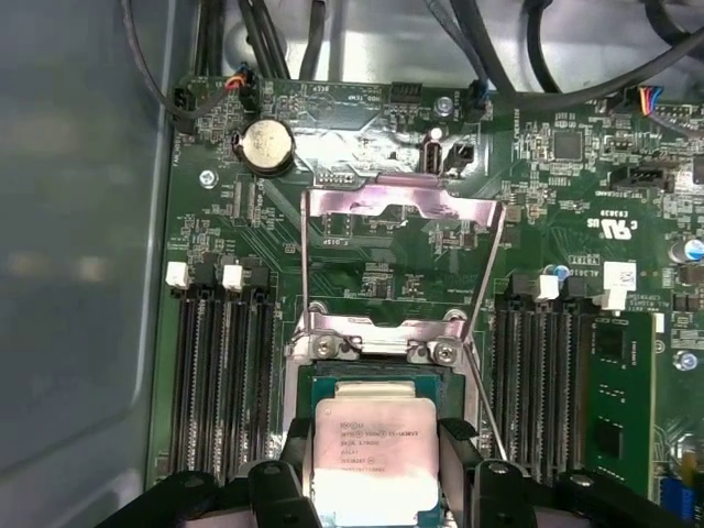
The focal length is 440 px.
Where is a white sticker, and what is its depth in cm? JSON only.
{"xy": [619, 274], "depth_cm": 17.5}
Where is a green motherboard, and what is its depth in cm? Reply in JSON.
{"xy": [595, 184], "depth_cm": 17.8}
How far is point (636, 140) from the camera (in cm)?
17.9
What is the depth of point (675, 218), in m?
0.18
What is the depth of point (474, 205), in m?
0.13
